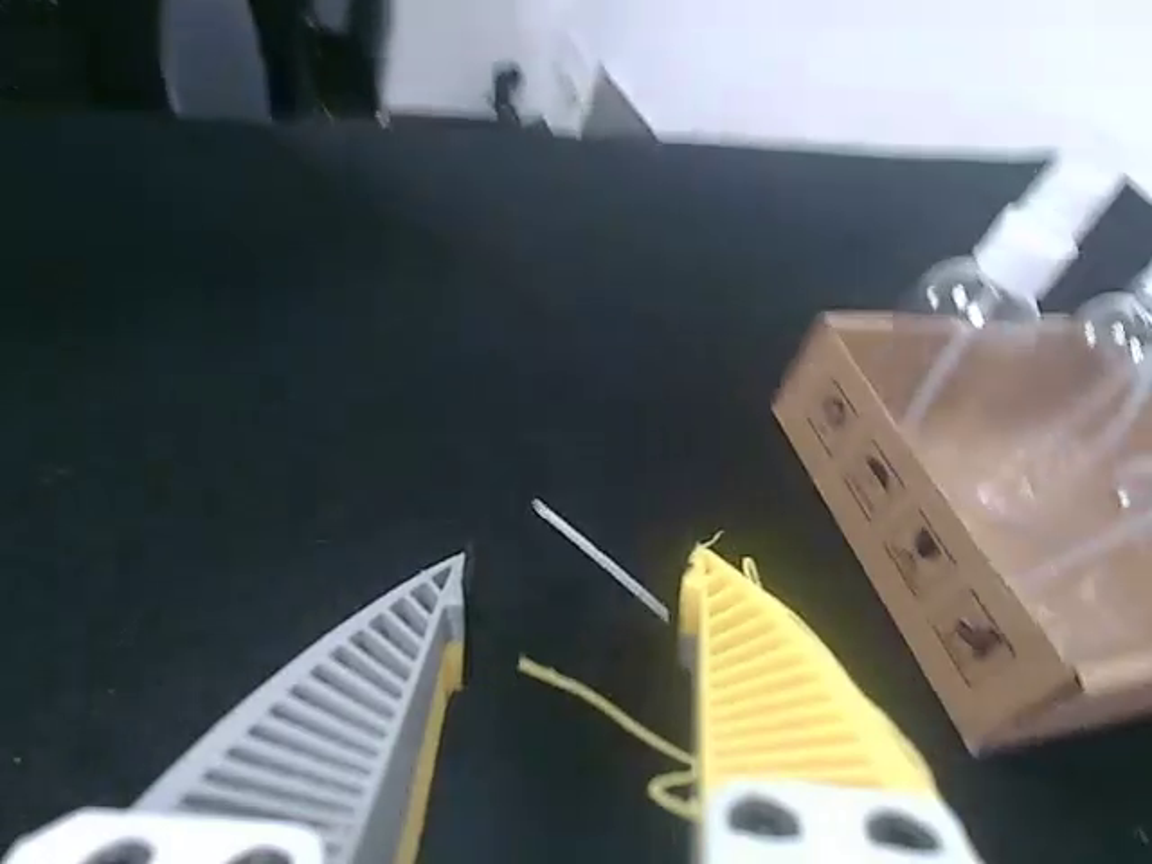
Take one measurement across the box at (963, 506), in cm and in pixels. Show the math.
Actual size: about 13.5 cm
Edge pixels: (963, 368), (963, 737)
Size in the image = 737 - 368 = 369 px
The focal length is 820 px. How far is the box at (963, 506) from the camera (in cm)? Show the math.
Depth = focal length * actual size / size in the image = 820 * 13.5 / 369 = 30.0 cm
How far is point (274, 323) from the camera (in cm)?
33.0
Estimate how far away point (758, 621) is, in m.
0.111
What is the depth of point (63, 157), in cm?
37.7
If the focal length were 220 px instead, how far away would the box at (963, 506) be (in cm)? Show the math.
Depth = focal length * actual size / size in the image = 220 * 13.5 / 369 = 8.0 cm
